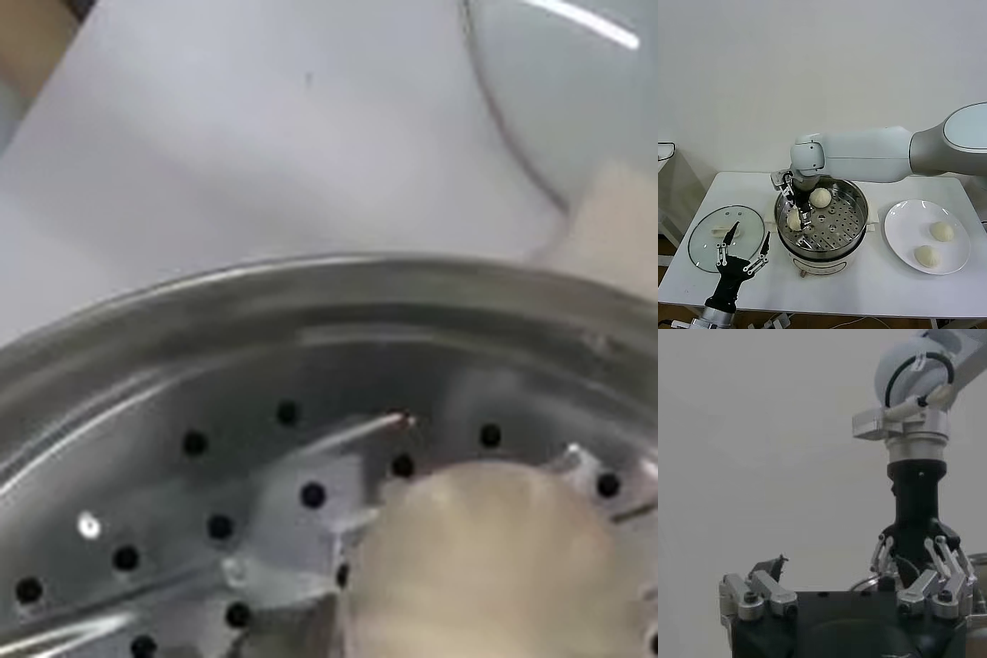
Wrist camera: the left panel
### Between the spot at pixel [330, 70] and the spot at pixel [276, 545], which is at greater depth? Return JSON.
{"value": "spot at pixel [330, 70]"}

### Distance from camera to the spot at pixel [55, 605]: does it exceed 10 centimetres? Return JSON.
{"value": true}

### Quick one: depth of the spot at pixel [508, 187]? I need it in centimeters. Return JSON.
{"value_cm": 41.5}

